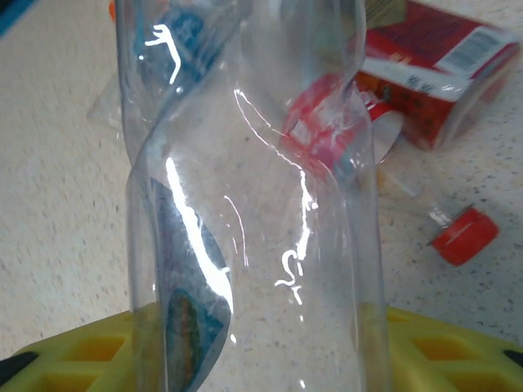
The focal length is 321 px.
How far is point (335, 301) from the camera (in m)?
0.20
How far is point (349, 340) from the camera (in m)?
0.19
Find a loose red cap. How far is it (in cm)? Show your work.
Location: (465, 235)
Edges: (444, 257), (487, 217)
Apparent size = √((487 − 444)² + (257 − 217)²) = 59 px
Real size ≈ 2.9 cm
Depth = focal length × real size ÷ apparent size = 321 × 2.9 ÷ 59 = 15.8 cm
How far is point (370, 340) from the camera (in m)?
0.08
